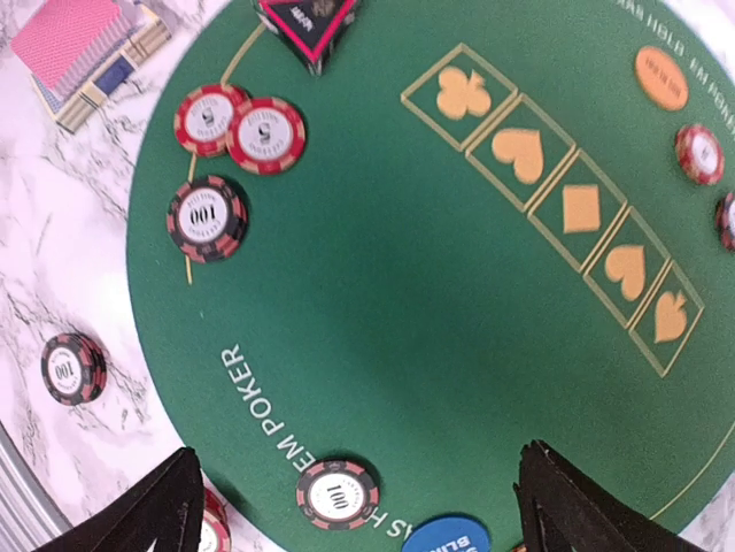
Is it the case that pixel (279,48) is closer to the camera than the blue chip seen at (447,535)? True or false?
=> False
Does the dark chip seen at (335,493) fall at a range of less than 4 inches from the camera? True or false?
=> False
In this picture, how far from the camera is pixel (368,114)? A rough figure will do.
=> 8 inches
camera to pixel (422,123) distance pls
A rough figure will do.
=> 8 inches
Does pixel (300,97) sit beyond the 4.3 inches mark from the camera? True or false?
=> True
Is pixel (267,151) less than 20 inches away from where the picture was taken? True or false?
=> True
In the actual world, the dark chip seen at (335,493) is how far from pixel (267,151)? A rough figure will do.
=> 7 inches
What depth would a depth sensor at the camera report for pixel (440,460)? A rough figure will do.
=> 7 inches
